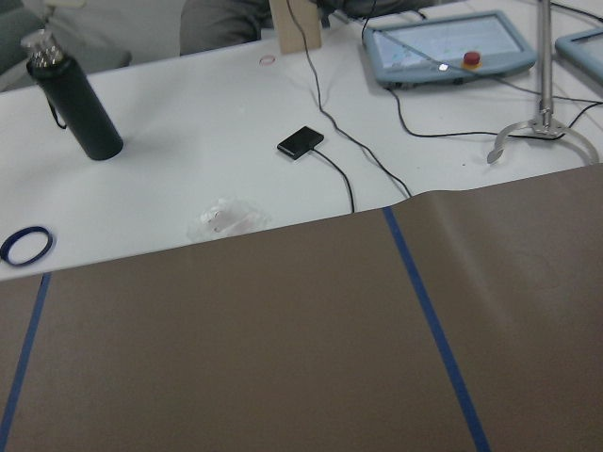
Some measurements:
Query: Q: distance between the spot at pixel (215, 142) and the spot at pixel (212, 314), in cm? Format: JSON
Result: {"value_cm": 33.2}
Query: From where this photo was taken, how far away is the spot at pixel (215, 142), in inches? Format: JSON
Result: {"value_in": 26.0}
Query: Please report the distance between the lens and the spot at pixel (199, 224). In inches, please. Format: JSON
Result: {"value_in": 21.7}
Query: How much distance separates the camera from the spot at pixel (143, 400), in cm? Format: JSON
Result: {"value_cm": 37.4}
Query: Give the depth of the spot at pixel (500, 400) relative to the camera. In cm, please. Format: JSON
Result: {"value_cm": 35.1}
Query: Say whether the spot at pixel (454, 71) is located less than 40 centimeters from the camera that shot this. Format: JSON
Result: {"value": false}
